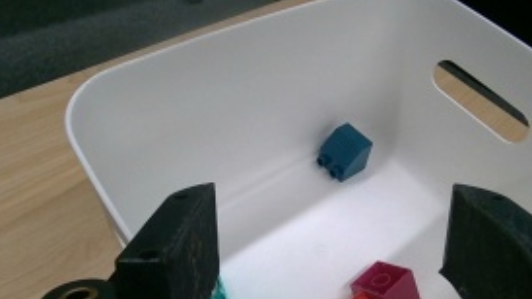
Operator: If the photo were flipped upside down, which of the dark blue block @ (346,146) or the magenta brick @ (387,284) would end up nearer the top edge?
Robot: the magenta brick
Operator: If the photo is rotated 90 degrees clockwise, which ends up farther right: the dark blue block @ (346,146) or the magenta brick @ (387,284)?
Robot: the dark blue block
